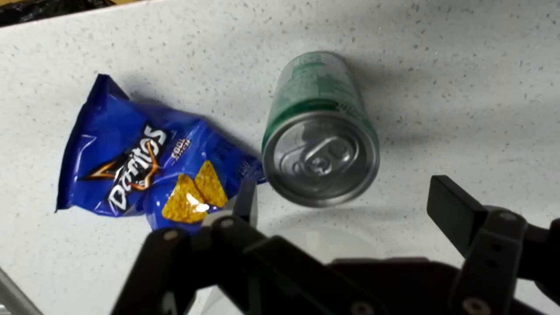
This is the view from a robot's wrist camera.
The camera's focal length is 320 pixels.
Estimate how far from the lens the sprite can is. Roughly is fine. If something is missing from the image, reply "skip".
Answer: 6in
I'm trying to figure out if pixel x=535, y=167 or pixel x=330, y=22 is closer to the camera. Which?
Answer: pixel x=330, y=22
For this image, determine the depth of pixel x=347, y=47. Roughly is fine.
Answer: 9in
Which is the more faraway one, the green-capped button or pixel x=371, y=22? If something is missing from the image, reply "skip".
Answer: skip
